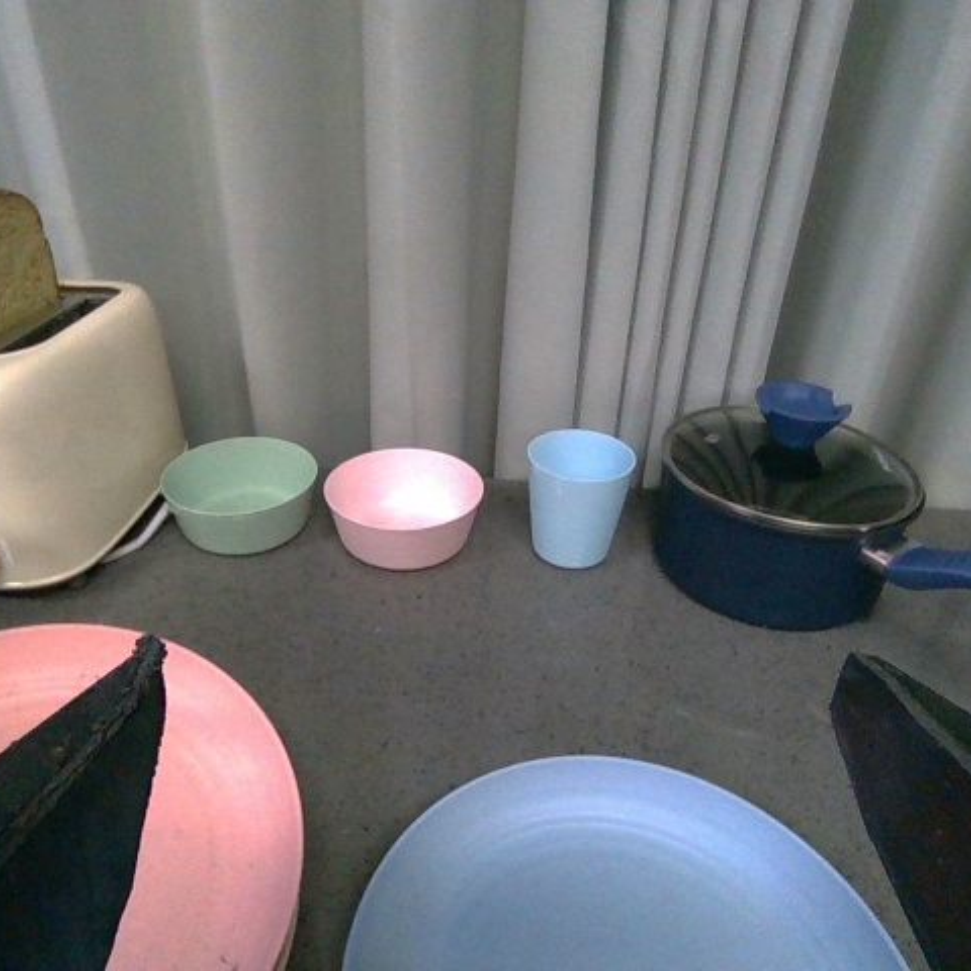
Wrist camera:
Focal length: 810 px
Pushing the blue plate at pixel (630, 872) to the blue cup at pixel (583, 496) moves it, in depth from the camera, farther
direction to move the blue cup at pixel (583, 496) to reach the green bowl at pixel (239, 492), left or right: left
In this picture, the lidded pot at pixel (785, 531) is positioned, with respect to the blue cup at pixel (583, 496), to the right.
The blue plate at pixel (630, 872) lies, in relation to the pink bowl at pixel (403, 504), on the right side of it in the image.
